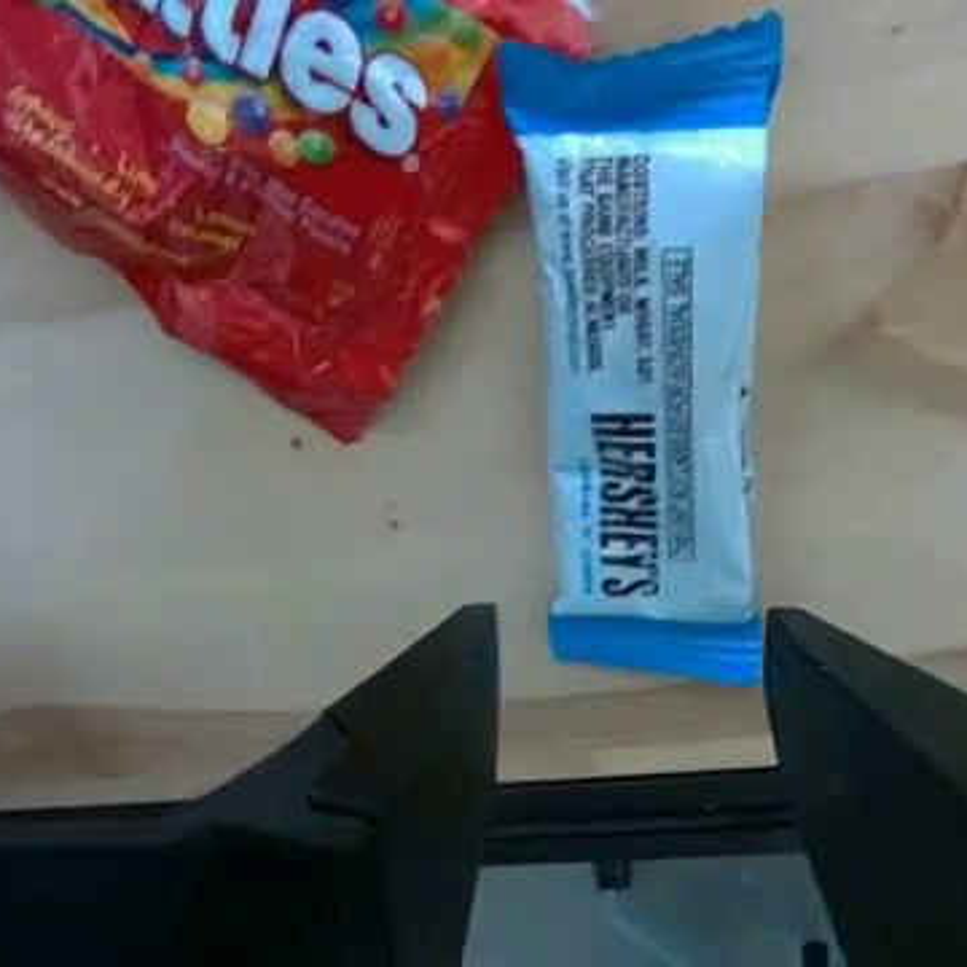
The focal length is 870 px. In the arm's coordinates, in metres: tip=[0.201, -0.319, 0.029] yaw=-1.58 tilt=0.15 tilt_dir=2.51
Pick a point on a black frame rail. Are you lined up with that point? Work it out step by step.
Black frame rail: pixel (549, 823)
Spot straight below the gripper: (637, 554)
Gap right in the picture: about -0.014 m
Gap up in the picture: about -0.066 m
Picture right, in the arm's axes = (cos(yaw), sin(yaw)) = (cos(-1.58), sin(-1.58)) = (-0.009, -1.000)
Picture up, in the arm's axes = (-sin(yaw), cos(yaw)) = (1.000, -0.009)
Move = gap right * picture right + gap up * picture up = -0.014 * (-0.009, -1.000) + (-0.066) * (1.000, -0.009) = (-0.066, 0.015) m
New position = tip + move = (0.201, -0.319) + (-0.066, 0.015) = (0.135, -0.304) m
Length of the move = sqrt((-0.066)^2 + 0.015^2) = 0.068 m
Lined up (within 0.02 m)? 0.068 >= 0.02, so no
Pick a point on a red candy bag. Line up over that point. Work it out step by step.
Red candy bag: pixel (226, 162)
Spot straight below the gripper: (637, 554)
Gap right in the picture: about -0.054 m
Gap up in the picture: about 0.055 m
Picture right, in the arm's axes = (cos(yaw), sin(yaw)) = (cos(-1.58), sin(-1.58)) = (-0.009, -1.000)
Picture up, in the arm's axes = (-sin(yaw), cos(yaw)) = (1.000, -0.009)
Move = gap right * picture right + gap up * picture up = -0.054 * (-0.009, -1.000) + 0.055 * (1.000, -0.009) = (0.055, 0.054) m
New position = tip + move = (0.201, -0.319) + (0.055, 0.054) = (0.256, -0.265) m
Length of the move = sqrt(0.055^2 + 0.054^2) = 0.077 m
Lined up before the move (within 0.02 m)? 0.077 >= 0.02, so no
